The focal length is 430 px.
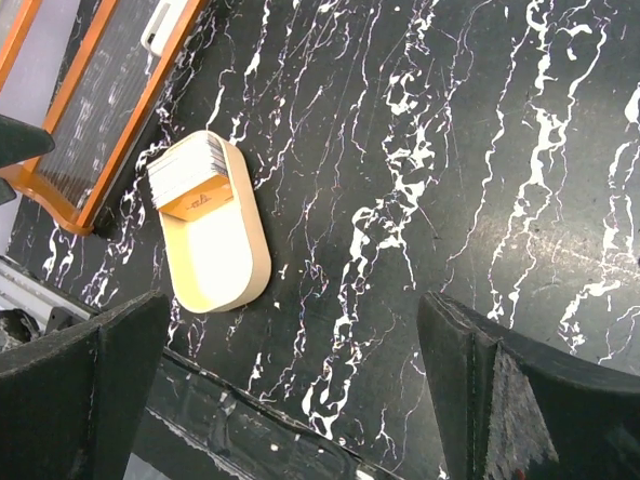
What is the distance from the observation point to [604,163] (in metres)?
0.323

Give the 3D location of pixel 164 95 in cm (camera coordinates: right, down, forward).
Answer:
(-20.0, -18.6, 54.9)

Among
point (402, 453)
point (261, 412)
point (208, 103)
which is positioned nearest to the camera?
point (402, 453)

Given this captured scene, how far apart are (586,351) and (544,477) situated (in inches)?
11.32

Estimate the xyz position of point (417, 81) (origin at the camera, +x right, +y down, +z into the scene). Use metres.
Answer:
(0.091, -0.147, 0.399)

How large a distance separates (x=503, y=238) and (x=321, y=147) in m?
0.195

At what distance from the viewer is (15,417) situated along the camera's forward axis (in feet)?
0.222

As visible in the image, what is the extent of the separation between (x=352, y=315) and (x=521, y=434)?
318 mm

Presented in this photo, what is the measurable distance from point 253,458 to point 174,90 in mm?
446

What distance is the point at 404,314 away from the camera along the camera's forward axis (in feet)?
1.221

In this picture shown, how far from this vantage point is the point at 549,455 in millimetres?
69

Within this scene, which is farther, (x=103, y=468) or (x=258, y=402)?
(x=258, y=402)

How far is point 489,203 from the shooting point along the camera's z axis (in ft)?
1.164

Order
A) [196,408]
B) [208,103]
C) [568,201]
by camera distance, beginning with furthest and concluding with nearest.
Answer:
[208,103]
[196,408]
[568,201]

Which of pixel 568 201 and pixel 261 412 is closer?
pixel 568 201

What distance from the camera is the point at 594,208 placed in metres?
0.321

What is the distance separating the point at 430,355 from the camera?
13.2 cm

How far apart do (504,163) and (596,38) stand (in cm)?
11.7

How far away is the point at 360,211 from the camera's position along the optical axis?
1.330 ft

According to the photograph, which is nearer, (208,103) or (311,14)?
(311,14)

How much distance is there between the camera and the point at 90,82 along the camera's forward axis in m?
0.622

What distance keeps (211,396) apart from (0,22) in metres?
0.480

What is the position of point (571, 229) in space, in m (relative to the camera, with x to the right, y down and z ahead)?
(0.193, -0.008, 0.325)
